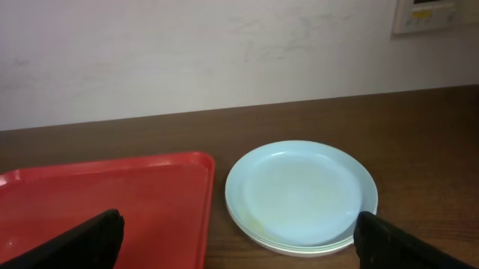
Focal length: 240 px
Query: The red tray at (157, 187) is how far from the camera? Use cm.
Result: 38.2 cm
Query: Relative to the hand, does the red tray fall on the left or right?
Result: Left
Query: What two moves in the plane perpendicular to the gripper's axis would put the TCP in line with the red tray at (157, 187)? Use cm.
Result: 12.7 cm left / 16.4 cm down
